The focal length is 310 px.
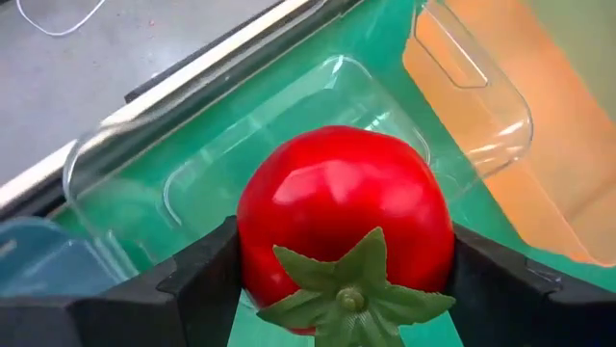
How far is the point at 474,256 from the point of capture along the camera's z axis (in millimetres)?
78

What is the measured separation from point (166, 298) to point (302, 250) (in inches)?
1.35

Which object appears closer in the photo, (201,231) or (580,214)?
(201,231)

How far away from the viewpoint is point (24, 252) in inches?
8.83

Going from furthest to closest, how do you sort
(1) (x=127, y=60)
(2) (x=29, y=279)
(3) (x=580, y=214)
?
1. (1) (x=127, y=60)
2. (3) (x=580, y=214)
3. (2) (x=29, y=279)

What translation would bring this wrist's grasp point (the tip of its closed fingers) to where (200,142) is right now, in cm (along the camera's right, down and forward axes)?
(-10.8, -5.0, 16.7)

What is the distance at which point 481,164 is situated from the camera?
28.9 cm

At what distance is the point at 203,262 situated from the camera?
73mm

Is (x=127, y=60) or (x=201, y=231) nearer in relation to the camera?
(x=201, y=231)

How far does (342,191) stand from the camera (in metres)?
0.078

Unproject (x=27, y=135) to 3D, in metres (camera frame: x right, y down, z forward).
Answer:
(-0.970, -0.141, 1.057)

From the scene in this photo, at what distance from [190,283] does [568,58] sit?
0.436 meters

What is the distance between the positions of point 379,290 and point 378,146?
37 mm

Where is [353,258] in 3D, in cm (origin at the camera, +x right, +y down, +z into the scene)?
(1.0, 1.9, 7.1)

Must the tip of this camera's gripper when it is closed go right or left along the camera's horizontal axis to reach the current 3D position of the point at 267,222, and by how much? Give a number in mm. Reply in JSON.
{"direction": "left", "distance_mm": 22}

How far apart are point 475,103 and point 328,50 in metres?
0.144

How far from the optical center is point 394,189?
0.078 metres

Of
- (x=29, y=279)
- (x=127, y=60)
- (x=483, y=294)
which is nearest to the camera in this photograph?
(x=483, y=294)

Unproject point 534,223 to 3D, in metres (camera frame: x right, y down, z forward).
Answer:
(0.194, 0.040, 0.267)

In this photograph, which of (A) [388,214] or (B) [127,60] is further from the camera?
(B) [127,60]

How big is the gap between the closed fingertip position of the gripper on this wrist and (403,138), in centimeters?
21.4

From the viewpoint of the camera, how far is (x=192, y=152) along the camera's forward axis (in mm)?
275

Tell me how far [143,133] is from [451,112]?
27.3 cm

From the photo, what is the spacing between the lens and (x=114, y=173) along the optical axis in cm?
26.2

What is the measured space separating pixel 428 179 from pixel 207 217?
0.221m

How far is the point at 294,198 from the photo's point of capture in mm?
80

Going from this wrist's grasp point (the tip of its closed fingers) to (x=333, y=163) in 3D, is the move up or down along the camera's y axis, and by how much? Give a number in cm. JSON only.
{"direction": "up", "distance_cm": 2.2}
